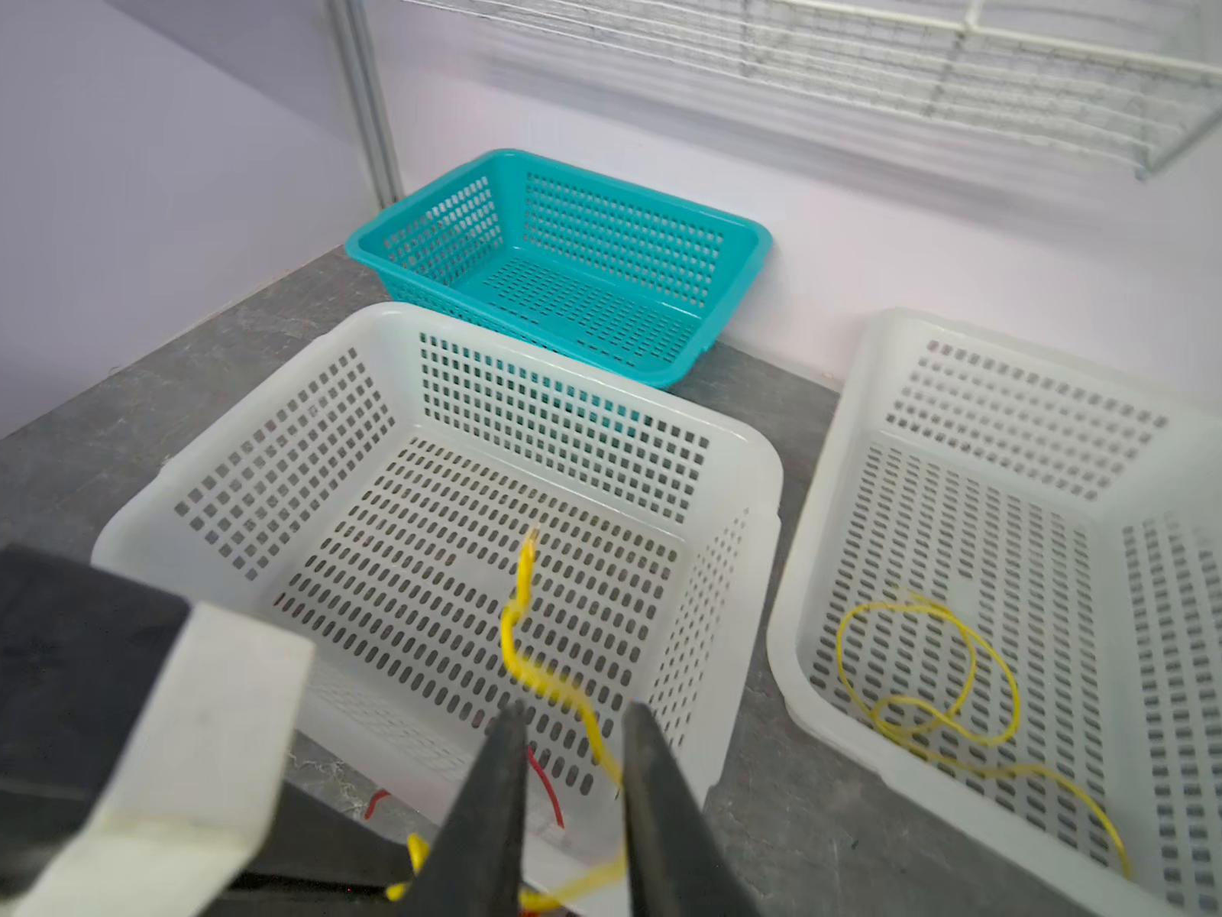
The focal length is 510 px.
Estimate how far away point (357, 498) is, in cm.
43.1
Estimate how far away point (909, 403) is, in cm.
45.6
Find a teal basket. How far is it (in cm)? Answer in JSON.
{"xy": [588, 265], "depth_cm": 62.8}
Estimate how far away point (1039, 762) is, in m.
0.313
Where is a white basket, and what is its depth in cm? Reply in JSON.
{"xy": [344, 513], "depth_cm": 42.1}
